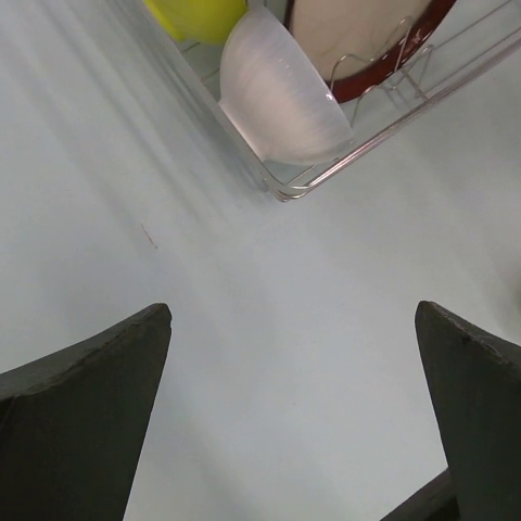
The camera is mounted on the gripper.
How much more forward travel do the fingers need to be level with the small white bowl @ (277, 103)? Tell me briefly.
That'd be 16.2 centimeters.
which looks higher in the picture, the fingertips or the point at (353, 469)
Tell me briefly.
The fingertips are higher in the picture.
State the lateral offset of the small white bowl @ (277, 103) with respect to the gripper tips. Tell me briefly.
From here, 1.0 centimeters to the left.
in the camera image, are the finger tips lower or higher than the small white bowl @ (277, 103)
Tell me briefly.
In the camera image, the finger tips appear lower than the small white bowl @ (277, 103).
